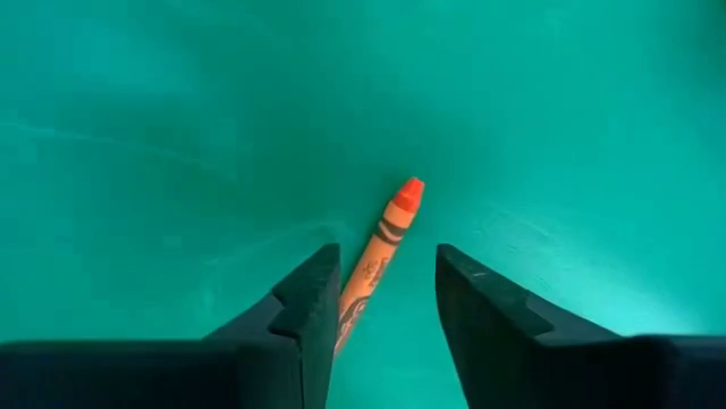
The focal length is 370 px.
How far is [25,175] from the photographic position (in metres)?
0.102

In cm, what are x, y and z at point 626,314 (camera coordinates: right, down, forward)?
(10.6, 4.5, 14.5)

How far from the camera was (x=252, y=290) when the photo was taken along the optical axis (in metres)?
0.122

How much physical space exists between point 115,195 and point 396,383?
118mm

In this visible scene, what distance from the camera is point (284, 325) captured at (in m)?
0.062

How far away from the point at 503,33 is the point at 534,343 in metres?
0.084

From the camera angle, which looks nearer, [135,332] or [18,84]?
[18,84]

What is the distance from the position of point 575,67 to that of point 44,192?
158 mm

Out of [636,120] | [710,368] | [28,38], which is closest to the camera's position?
[710,368]

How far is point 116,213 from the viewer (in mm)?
108

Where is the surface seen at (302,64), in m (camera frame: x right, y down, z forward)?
(-0.016, -0.037, 0.100)

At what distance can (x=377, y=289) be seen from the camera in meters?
0.128

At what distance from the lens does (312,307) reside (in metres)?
0.069

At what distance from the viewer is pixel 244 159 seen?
0.107 meters

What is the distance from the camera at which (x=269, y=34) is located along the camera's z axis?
0.097 meters

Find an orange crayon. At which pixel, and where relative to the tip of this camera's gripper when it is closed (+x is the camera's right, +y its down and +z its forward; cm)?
(380,252), offset (-0.4, -0.2, 0.8)

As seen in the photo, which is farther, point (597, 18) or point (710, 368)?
point (597, 18)

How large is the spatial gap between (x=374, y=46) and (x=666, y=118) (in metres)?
0.098
